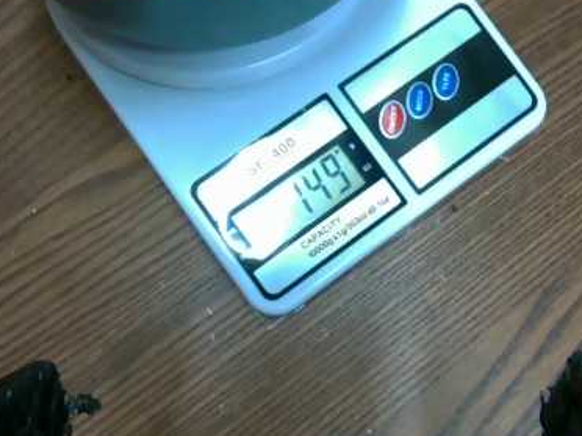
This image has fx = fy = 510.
whats the distance gripper tips -> the display at (308, 192)
A rough figure will do. Answer in a sentence. The gap between the jaw tips and the display at (308, 192) is about 12 centimeters.
How far forward, along the gripper's axis, is the scale at (312, 132) from the tips of the jaws? A rough figure will do. Answer in a sentence. Along the gripper's pointing direction, the scale at (312, 132) lies ahead of the fingertips by 13 centimeters.
In camera terms, does the TCP go up or down to point at the scale at (312, 132)? Answer in a sentence. Going by the hand-eye camera, the hand must shift toward the scale at (312, 132) up.
